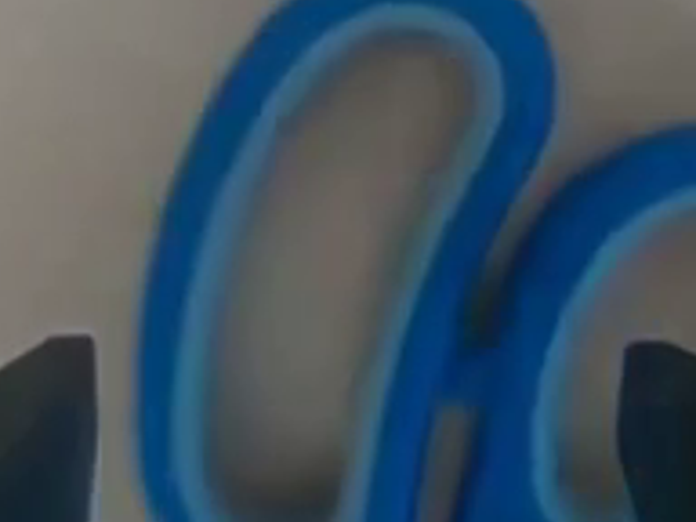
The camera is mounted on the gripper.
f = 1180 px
What's the camera's distance to point (599, 469) (centimeters)? Round it. Digits only.
13
Find the distance between point (632, 259) and the camera. [centimeters] Round it. Digits only.
13
Need depth of point (422, 429) from the camera. [centimeters] Round it. Digits only.
13
